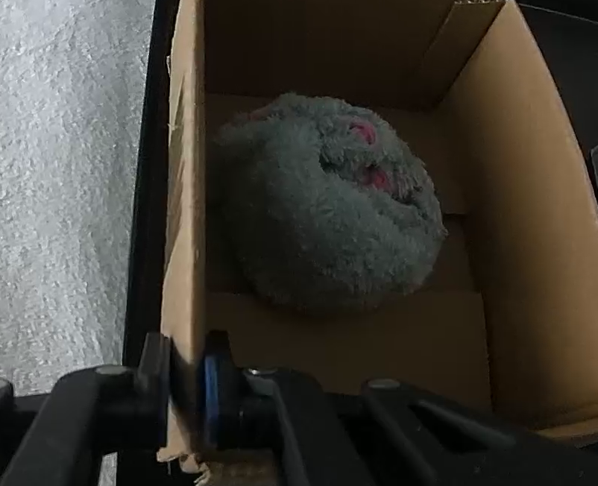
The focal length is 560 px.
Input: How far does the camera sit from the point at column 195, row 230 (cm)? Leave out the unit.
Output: 13.8
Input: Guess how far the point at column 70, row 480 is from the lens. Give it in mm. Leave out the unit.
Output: 63
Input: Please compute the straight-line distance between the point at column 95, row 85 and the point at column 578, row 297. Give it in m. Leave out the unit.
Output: 0.248
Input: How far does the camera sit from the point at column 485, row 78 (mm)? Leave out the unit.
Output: 235
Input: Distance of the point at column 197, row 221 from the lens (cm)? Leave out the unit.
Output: 13.9
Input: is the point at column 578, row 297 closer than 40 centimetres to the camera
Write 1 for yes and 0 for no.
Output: 1
